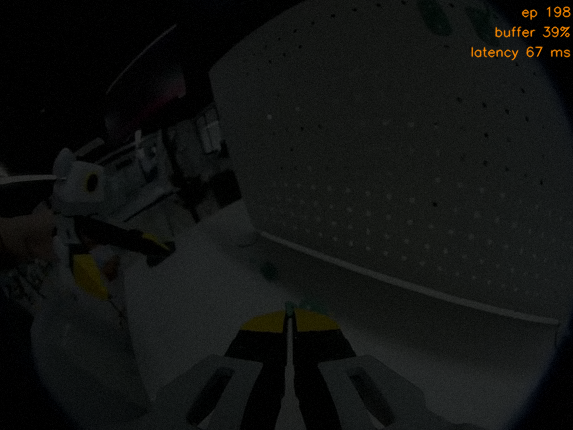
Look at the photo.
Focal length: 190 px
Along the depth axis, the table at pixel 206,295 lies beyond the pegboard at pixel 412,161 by 0.13 m.
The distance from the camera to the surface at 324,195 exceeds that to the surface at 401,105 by 0.12 m.
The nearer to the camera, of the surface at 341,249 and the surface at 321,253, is the surface at 341,249.
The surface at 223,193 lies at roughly 2.61 m from the camera.
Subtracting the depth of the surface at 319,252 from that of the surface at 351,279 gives -0.06 m.
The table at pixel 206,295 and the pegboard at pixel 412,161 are 0.34 m apart.
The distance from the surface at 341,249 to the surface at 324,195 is 0.09 m.
